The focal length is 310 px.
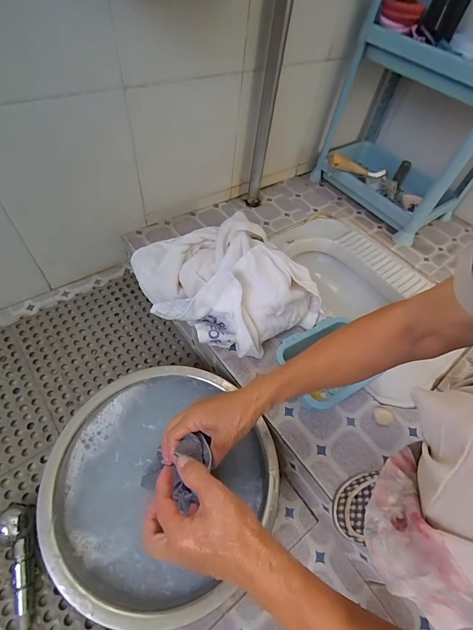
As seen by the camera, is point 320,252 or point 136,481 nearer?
point 136,481

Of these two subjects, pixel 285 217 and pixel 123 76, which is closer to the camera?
pixel 123 76

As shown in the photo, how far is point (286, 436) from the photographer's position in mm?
492

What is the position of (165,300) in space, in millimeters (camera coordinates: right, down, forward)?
(-136, -29, 590)

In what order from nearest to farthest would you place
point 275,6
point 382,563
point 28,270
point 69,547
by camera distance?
point 382,563, point 69,547, point 275,6, point 28,270

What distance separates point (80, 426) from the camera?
1.571 feet

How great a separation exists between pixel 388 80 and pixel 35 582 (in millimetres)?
1313

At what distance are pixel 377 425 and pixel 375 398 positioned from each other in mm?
50

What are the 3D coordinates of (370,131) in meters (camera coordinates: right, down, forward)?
(0.446, -0.610, 1.019)

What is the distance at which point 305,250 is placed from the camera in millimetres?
831

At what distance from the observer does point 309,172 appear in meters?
0.978

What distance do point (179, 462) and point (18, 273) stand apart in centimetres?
62.0

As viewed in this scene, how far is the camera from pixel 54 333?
662mm

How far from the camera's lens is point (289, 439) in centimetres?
49.0

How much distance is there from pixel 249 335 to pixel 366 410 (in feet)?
0.801

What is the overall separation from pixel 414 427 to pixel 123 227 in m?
0.737

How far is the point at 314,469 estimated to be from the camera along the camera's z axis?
1.534 ft

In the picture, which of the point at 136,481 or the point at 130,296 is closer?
the point at 136,481

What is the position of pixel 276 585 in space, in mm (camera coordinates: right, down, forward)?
(31, 210, 238)

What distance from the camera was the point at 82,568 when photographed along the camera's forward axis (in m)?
0.392

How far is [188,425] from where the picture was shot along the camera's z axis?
385 mm

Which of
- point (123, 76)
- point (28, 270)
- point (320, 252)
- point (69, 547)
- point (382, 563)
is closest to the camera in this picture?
point (382, 563)

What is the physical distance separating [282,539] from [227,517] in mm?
309
